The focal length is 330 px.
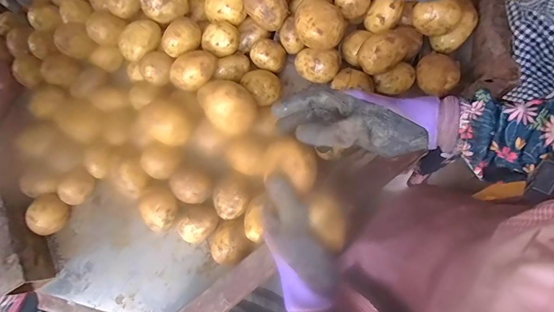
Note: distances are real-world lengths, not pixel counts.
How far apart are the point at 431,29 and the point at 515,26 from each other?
0.366 ft

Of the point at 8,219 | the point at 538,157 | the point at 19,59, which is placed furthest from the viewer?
the point at 19,59

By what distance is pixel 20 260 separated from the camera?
0.44 m

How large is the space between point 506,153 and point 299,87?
1.111ft

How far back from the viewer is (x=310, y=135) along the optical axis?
311 mm

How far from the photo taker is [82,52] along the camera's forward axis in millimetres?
536

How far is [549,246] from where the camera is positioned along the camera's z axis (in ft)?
0.63

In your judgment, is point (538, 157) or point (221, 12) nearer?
point (538, 157)

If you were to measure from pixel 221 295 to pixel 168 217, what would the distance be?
0.422 ft

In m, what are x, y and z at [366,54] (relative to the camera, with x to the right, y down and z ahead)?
(0.131, -0.148, 0.482)

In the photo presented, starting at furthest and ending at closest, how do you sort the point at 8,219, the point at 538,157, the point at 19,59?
the point at 19,59, the point at 8,219, the point at 538,157

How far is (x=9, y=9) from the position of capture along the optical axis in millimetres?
562

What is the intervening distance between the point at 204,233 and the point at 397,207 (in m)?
0.34

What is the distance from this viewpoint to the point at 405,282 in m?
0.38

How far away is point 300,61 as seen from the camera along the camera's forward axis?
0.53 metres

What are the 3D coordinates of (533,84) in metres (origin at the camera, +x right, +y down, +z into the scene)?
(0.403, -0.112, 0.517)

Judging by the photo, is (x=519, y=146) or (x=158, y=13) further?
(x=158, y=13)

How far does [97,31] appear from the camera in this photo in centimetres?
50.8

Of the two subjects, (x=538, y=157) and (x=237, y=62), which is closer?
(x=538, y=157)

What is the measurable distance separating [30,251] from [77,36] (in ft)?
1.09

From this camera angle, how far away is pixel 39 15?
0.55 metres

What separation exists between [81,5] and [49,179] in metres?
0.30

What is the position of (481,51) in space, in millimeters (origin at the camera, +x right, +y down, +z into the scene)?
(332, -169, 534)
